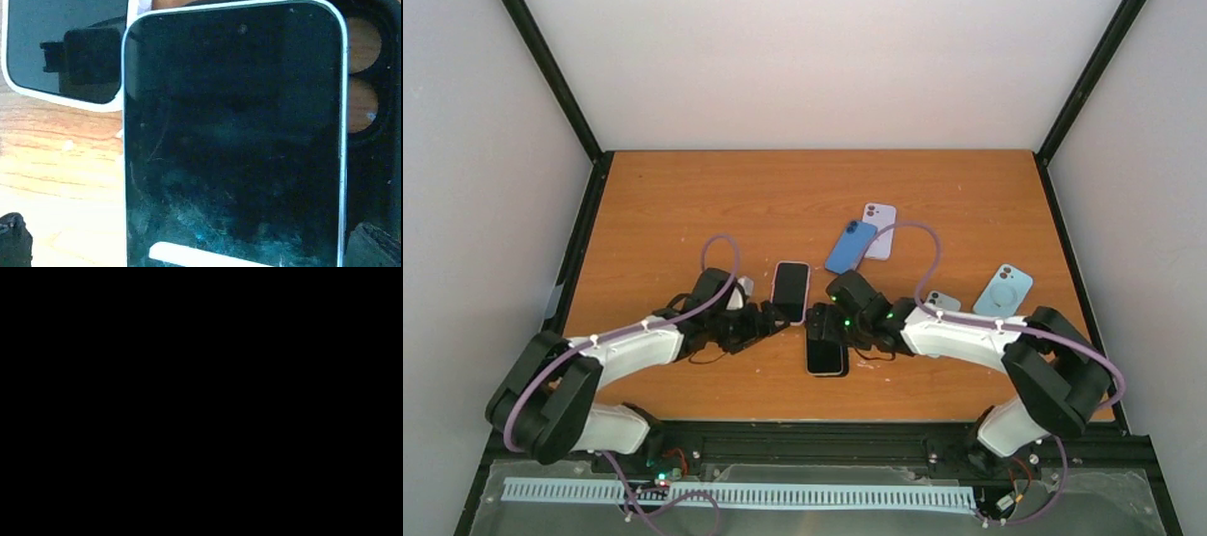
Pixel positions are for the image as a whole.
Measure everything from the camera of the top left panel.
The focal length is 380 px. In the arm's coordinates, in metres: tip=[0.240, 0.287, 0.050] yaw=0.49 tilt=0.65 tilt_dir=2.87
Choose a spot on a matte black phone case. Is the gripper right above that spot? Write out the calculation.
Matte black phone case: pixel (382, 97)
Spot straight below the gripper: (225, 209)
Error right in the image ≈ 0.041 m
Error up in the image ≈ 0.034 m
Image right, in the arm's axes = (cos(yaw), sin(yaw)) = (cos(0.49), sin(0.49)) = (0.882, 0.471)
Image up, in the arm's axes = (-sin(yaw), cos(yaw)) = (-0.471, 0.882)
Move = error right × image right + error up × image up = 0.041 × (0.882, 0.471) + 0.034 × (-0.471, 0.882) = (0.020, 0.049) m
New position = tip + move = (0.240, 0.287) + (0.020, 0.049) = (0.260, 0.336) m
Length of the move = √(0.020² + 0.049²) = 0.053 m
Lined up (within 0.02 m)? 0.053 ≥ 0.02, so no
